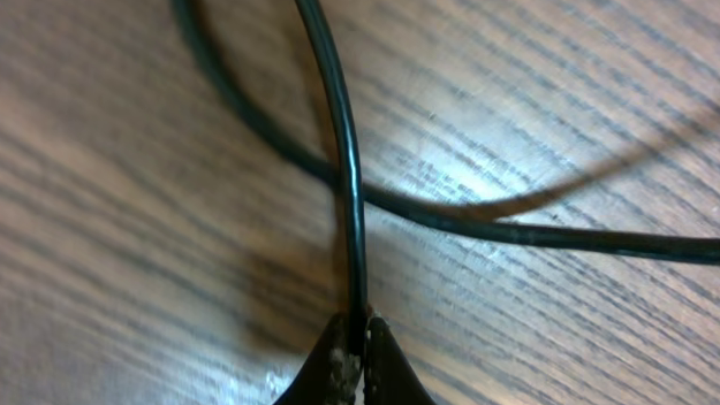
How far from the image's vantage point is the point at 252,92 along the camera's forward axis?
0.088 metres

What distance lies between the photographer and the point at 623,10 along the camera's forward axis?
90 millimetres

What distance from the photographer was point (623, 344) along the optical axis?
10.4cm

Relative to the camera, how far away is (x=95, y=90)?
0.281 feet

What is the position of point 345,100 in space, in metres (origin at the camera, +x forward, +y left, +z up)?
(0.088, 0.004, 0.024)

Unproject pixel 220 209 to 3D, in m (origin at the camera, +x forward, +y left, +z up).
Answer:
(0.091, 0.034, -0.002)

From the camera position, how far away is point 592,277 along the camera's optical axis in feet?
0.329

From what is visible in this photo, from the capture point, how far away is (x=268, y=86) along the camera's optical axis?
8.8 centimetres

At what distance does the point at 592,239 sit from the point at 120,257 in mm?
121

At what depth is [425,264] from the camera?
97 mm

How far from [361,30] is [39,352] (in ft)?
0.369

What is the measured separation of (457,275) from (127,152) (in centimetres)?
8.7

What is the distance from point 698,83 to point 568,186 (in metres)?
0.042

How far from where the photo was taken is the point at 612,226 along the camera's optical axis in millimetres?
98

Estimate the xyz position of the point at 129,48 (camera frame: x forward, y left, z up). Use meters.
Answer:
(0.085, 0.052, 0.035)

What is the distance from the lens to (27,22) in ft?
0.271

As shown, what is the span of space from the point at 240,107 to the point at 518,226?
75 millimetres

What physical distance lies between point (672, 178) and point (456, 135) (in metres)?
0.060
